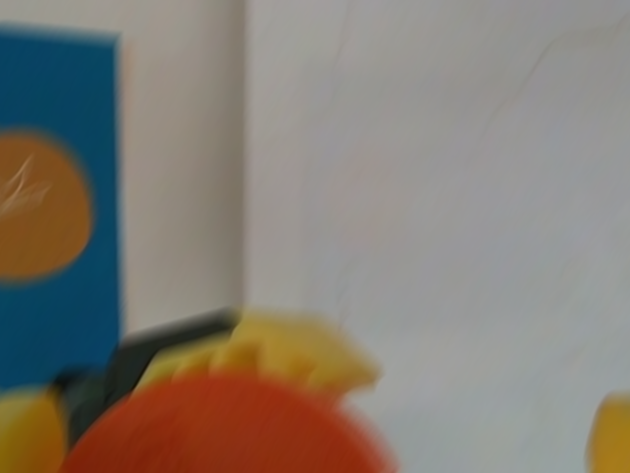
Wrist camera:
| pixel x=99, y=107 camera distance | 66.9 centimetres |
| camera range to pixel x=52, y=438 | 9.3 centimetres |
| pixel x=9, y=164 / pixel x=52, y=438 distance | 61.6 centimetres |
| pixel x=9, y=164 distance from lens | 63.0 centimetres |
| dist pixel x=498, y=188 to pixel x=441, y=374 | 14.6 centimetres |
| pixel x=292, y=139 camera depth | 60.4 centimetres |
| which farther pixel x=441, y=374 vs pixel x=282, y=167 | pixel x=282, y=167 |
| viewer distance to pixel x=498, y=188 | 38.5 centimetres |
